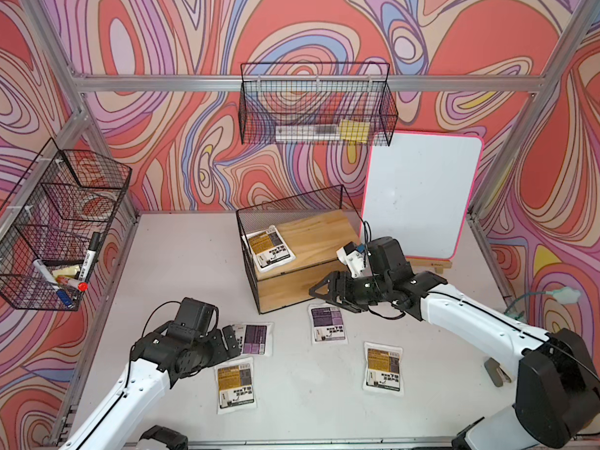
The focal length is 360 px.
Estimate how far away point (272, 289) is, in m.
1.011
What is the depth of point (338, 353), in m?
0.913
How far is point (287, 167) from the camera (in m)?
1.139
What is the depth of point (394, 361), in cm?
88.4
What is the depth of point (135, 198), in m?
1.217
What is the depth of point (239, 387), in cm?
84.5
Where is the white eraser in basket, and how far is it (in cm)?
(318, 131), 84.1 cm
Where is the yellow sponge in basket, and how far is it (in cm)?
(362, 130), 92.6 cm
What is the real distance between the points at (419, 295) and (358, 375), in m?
0.360
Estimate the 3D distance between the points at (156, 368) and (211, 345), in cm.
20.2
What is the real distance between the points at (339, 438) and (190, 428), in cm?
33.9
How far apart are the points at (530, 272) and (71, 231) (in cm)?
123.9
